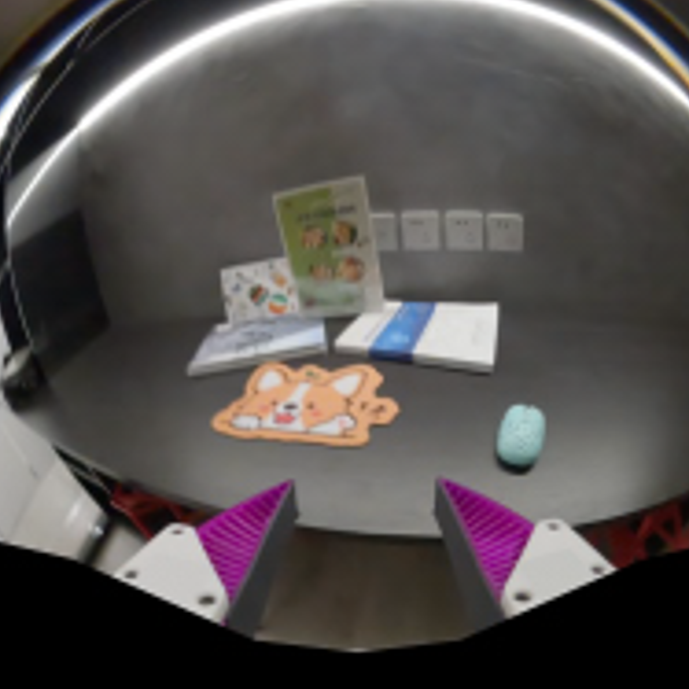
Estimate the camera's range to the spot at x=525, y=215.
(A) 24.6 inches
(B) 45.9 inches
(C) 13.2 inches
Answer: (A) 24.6 inches
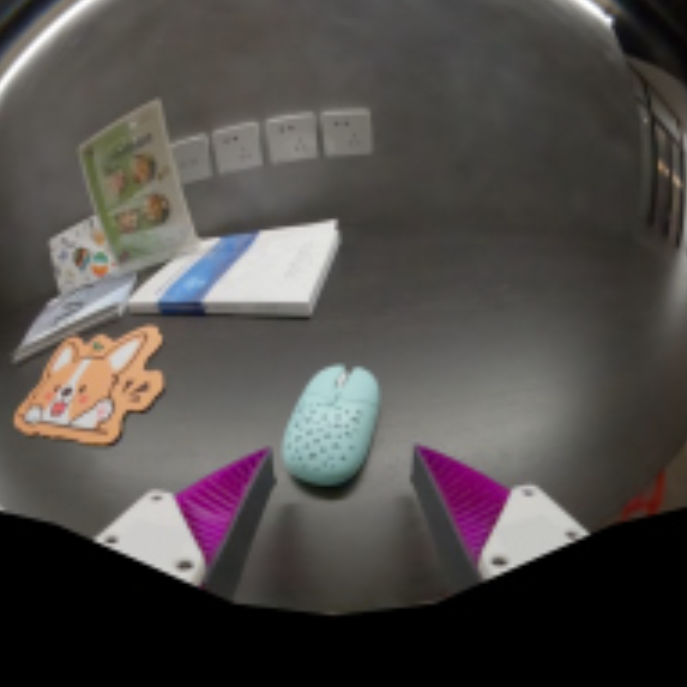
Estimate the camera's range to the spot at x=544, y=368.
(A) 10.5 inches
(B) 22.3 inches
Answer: (A) 10.5 inches
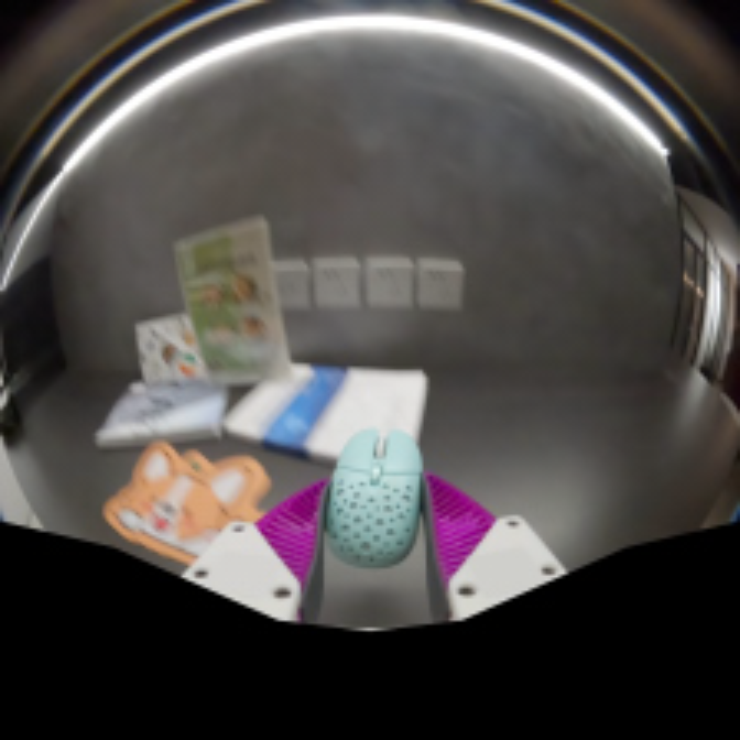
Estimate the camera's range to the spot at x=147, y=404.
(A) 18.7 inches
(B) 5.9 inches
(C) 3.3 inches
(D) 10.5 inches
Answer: (A) 18.7 inches
